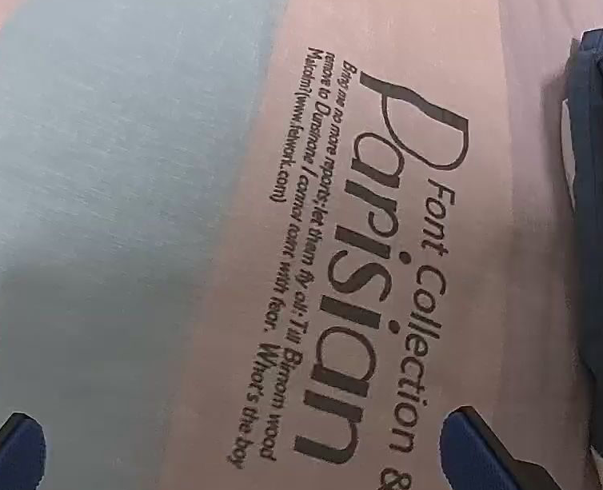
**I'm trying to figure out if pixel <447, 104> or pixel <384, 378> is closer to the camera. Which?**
Pixel <384, 378>, it seems.

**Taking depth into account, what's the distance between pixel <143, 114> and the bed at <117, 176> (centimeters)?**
It's about 3.2 cm.

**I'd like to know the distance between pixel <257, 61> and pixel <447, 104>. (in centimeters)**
Straight line: 10.3 cm.

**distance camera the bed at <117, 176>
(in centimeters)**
It's roughly 19.0 cm from the lens.

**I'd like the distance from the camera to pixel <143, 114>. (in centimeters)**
Around 20.2 cm.

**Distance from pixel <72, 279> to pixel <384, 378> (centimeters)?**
Around 12.9 cm.

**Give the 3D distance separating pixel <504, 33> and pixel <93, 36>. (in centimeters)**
About 24.9 cm apart.

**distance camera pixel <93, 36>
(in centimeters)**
Pixel <93, 36> sits about 20.8 cm away.

